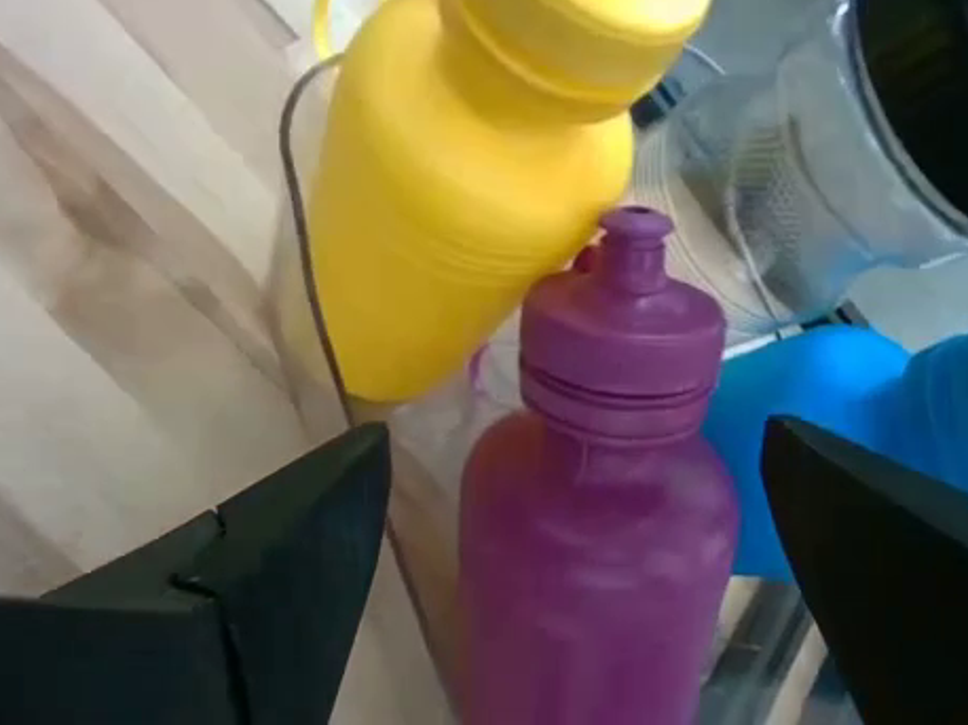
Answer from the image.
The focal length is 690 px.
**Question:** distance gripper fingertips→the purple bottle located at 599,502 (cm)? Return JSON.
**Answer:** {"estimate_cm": 5}

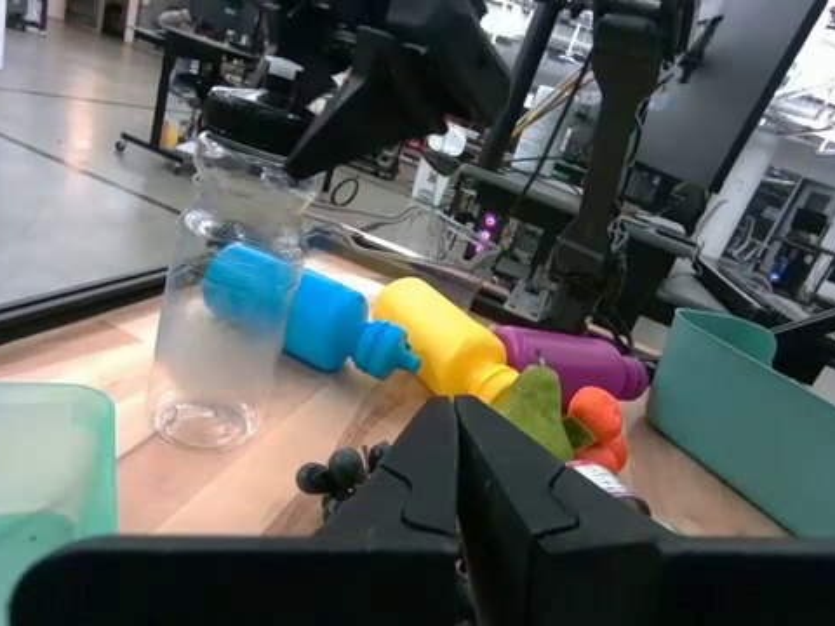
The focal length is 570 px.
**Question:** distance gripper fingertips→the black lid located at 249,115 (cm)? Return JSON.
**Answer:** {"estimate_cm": 22}

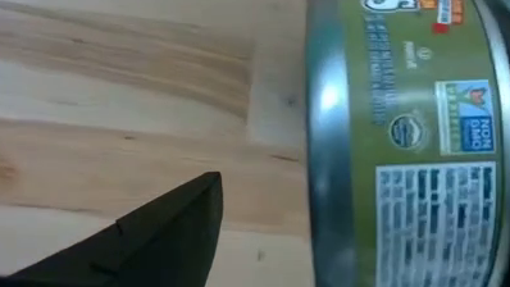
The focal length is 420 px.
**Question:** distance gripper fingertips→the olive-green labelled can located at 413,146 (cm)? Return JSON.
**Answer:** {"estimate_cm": 4}

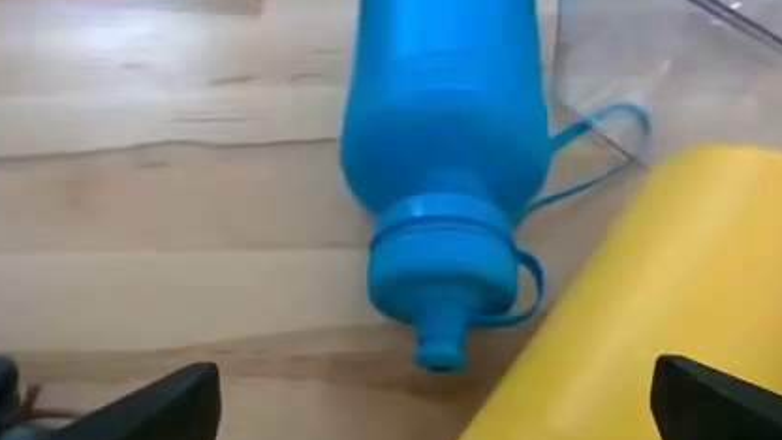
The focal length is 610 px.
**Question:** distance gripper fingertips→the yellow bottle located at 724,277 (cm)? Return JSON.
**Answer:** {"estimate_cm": 9}

